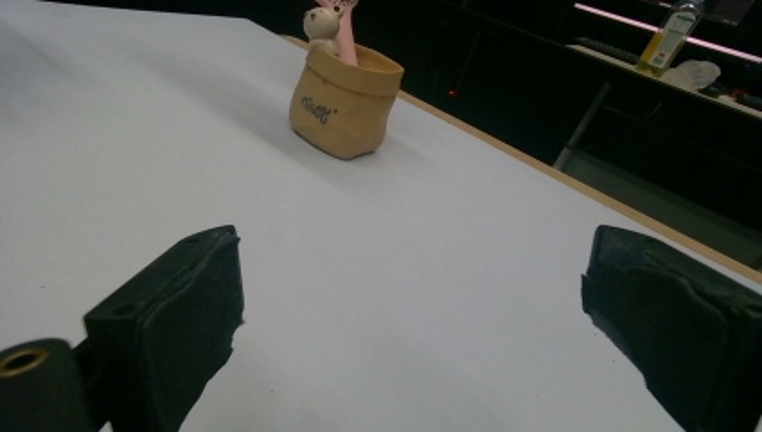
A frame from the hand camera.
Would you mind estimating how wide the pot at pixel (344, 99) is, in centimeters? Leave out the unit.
7.7
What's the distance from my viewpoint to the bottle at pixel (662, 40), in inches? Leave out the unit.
41.5
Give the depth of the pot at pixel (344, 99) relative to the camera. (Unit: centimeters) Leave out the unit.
29.9
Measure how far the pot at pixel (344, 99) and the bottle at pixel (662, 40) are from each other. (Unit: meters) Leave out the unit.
1.163
